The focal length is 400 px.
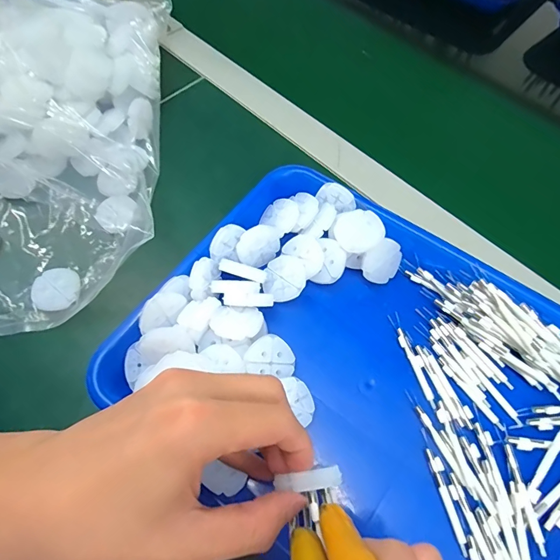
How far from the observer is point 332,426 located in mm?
273

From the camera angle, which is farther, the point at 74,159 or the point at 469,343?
the point at 74,159

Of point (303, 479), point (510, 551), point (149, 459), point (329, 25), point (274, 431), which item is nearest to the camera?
point (149, 459)

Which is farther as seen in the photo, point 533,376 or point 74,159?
point 74,159

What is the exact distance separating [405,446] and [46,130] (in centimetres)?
39.7

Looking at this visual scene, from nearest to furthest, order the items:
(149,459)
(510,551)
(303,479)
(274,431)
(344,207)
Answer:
(149,459), (274,431), (303,479), (510,551), (344,207)

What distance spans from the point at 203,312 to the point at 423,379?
162 millimetres

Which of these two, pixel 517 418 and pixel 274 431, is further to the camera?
pixel 517 418

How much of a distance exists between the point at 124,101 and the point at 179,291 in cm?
21.6

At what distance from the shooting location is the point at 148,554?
16.4 cm

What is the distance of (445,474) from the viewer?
256 mm

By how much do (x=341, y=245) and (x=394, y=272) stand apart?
0.166ft

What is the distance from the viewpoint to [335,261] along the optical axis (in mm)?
303

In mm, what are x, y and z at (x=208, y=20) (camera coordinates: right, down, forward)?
(-100, -366, 560)

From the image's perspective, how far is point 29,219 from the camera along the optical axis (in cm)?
36.2

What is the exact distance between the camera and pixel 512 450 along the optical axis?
0.260 meters

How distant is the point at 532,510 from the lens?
24.6 centimetres

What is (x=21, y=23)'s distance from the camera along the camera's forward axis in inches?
14.28

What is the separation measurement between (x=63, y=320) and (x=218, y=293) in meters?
0.127

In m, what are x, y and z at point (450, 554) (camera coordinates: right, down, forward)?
(0.102, 0.164, 0.238)

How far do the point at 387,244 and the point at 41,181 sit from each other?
0.323 m

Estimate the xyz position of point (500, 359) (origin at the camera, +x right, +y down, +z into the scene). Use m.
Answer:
(0.157, 0.056, 0.283)

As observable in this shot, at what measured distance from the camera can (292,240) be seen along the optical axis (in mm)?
317
